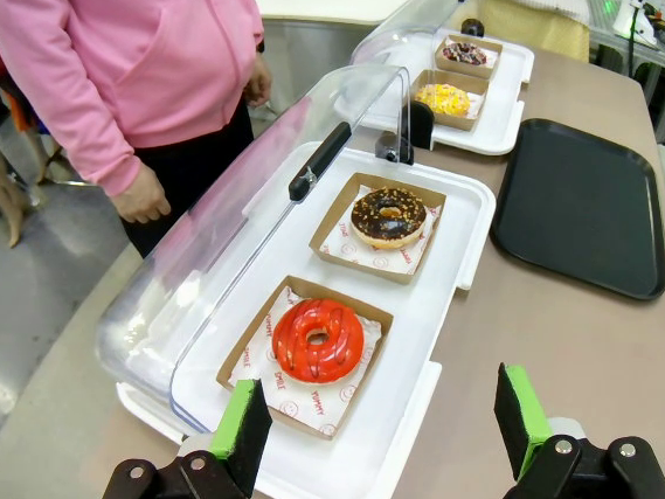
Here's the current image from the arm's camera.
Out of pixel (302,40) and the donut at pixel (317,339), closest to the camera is the donut at pixel (317,339).
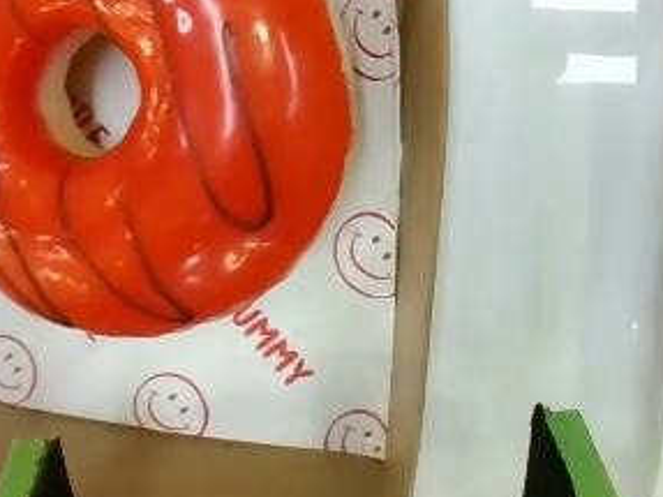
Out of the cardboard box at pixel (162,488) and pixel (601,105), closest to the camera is pixel (601,105).
